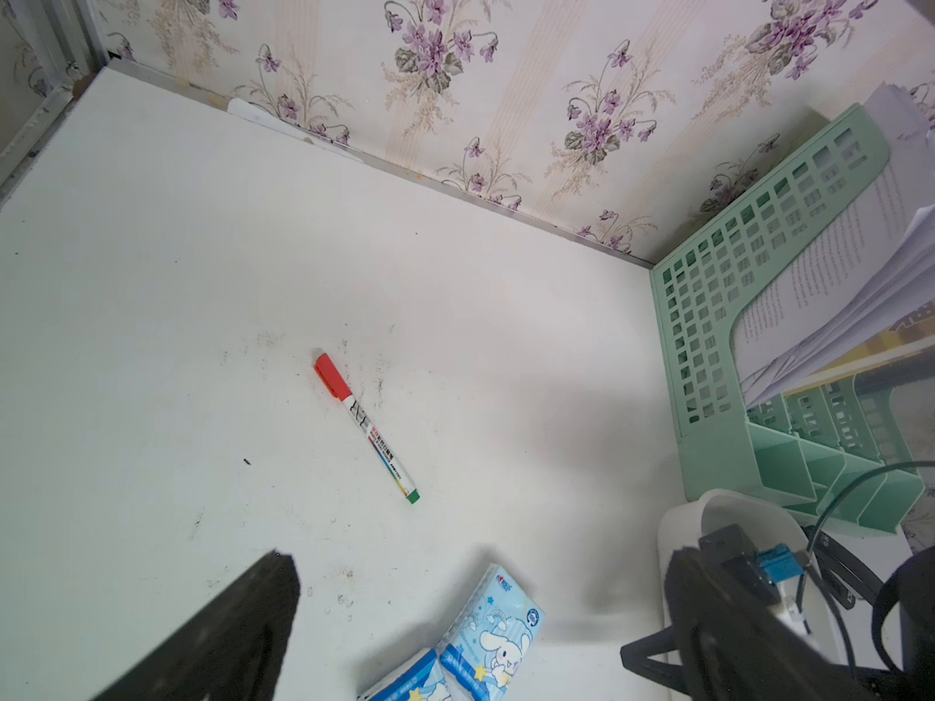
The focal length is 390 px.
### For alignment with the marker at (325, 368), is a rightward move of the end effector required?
No.

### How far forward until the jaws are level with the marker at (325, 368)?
23.2 centimeters.

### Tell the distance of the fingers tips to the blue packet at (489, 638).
24.4 centimeters.

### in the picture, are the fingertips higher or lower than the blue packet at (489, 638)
Higher.

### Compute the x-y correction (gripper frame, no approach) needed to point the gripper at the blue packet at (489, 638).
Right by 0.4 centimeters, down by 22.1 centimeters.

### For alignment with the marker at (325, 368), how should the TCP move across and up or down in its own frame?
Left by 13.7 centimeters, down by 8.2 centimeters.

